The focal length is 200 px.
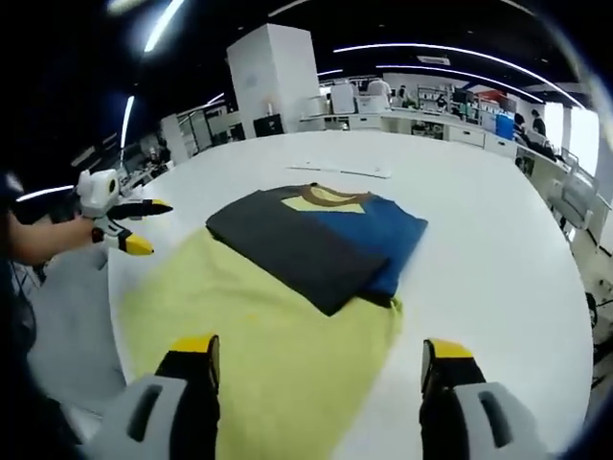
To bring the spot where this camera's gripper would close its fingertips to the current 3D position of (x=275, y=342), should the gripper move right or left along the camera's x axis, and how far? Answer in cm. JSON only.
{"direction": "left", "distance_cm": 4.8}

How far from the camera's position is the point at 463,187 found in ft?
1.123

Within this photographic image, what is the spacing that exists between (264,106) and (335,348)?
3073 mm

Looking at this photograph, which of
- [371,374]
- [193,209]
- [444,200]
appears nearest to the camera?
[371,374]

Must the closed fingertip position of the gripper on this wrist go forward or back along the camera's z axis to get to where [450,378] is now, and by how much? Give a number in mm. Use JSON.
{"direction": "back", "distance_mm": 70}

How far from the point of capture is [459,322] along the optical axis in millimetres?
145

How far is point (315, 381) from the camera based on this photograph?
0.436ft

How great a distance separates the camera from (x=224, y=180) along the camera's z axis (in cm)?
57.7

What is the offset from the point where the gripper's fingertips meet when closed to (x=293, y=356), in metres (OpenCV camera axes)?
(-0.031, 0.038, 0.024)

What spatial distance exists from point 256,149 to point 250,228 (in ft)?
2.539

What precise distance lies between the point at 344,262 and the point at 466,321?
14.7cm

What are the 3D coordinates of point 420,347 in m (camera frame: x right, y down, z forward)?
(0.087, 0.085, 0.139)

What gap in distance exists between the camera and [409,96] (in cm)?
441.3

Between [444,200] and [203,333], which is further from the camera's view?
[444,200]

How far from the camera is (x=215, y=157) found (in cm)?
106.4

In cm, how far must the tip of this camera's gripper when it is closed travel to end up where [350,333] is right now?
4.4

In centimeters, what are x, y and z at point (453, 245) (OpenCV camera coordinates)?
(17.9, 0.0, 22.1)

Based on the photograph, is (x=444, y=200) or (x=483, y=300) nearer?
(x=483, y=300)

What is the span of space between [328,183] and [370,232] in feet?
0.649

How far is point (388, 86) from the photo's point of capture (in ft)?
10.166

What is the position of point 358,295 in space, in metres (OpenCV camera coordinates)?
(0.042, 0.049, 0.192)

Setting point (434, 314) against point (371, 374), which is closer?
point (371, 374)

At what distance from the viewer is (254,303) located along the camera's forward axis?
202 mm

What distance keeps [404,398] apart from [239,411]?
129mm

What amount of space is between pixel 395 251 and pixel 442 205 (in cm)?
16.7

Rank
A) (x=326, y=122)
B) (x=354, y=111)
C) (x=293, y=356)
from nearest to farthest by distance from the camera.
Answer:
1. (x=293, y=356)
2. (x=354, y=111)
3. (x=326, y=122)

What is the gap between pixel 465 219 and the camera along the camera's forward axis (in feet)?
0.845
